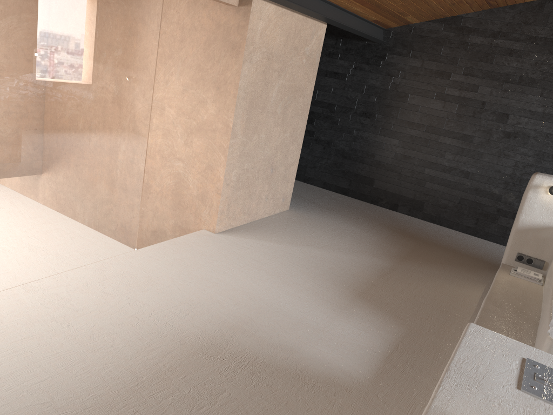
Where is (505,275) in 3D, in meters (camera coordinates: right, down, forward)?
(2.06, 0.62, 4.31)

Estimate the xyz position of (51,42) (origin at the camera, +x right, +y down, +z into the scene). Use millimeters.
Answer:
(-1284, -931, 2727)

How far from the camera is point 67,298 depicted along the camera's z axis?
301cm

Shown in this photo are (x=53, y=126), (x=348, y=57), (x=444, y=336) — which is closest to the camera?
(x=53, y=126)

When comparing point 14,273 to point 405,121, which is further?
point 405,121

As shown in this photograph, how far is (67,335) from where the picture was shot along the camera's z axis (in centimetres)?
266

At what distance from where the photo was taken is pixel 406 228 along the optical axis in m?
5.88

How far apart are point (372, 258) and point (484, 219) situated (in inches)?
85.8

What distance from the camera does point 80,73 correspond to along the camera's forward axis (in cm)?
295

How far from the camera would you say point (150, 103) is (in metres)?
3.51

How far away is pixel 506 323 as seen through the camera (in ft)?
11.0

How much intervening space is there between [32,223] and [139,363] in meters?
1.16

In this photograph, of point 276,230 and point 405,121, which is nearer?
point 276,230

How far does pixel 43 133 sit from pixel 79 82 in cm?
38

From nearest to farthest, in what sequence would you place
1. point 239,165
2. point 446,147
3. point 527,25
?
point 239,165
point 527,25
point 446,147

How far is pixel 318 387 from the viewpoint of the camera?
263 centimetres

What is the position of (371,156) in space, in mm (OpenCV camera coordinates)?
(1315, -690, 6605)

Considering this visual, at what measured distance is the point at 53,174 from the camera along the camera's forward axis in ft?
9.85

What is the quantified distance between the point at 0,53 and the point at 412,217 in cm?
521

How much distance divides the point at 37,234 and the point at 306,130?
4623mm

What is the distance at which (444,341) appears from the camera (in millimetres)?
3390

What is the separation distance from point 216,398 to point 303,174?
5.03 metres

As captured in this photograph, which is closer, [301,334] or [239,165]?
[301,334]
